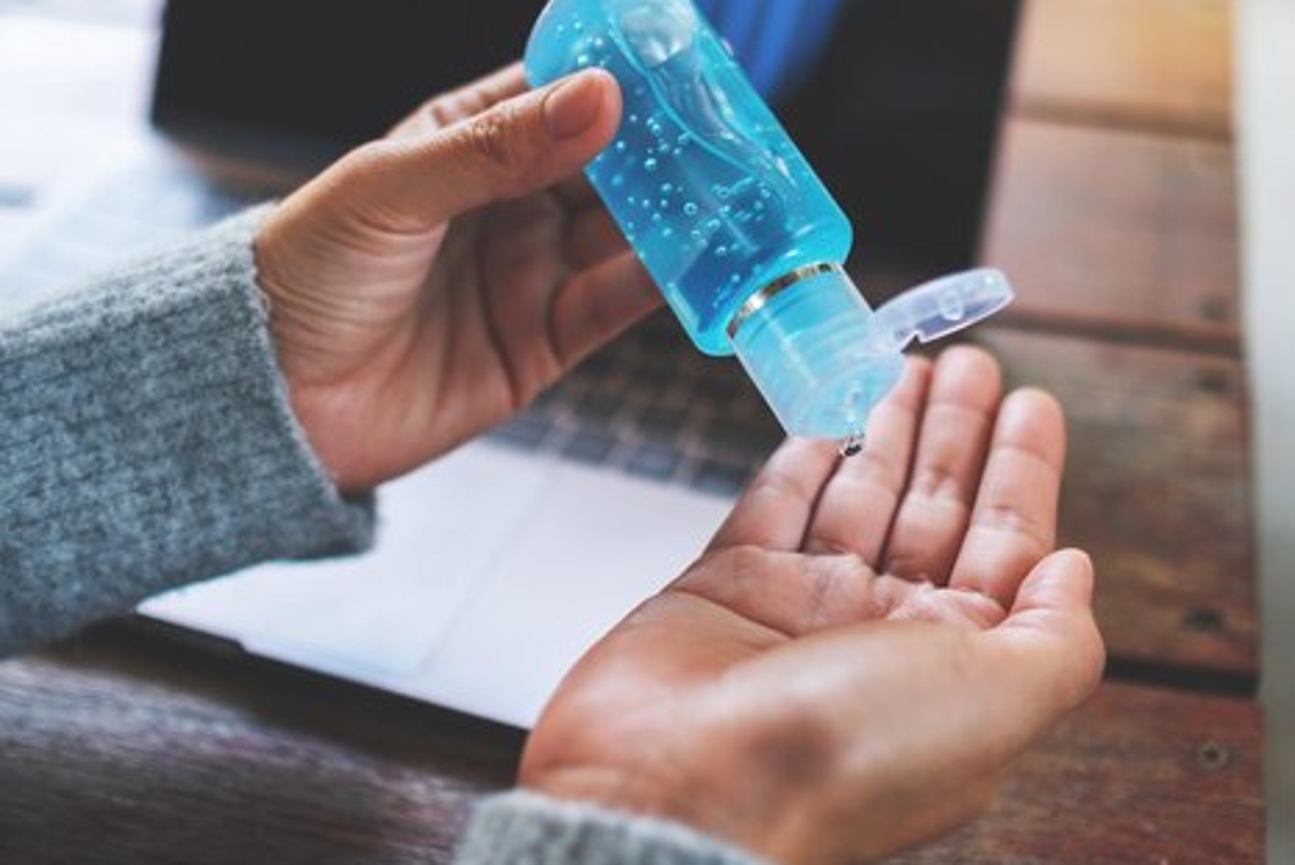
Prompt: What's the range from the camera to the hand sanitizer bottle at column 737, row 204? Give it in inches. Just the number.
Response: 19.1

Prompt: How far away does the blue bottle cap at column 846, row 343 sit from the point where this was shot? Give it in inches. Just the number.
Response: 18.5

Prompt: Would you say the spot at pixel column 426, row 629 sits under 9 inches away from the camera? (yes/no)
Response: No.

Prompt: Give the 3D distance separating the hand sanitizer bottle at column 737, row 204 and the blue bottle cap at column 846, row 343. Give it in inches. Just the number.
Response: 1.5

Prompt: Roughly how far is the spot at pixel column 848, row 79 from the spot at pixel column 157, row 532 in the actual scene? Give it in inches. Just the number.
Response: 8.8

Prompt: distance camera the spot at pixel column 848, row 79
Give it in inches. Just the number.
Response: 24.4

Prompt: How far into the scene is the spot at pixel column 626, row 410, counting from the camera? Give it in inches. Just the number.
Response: 23.1

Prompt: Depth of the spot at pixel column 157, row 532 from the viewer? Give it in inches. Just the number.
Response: 19.9

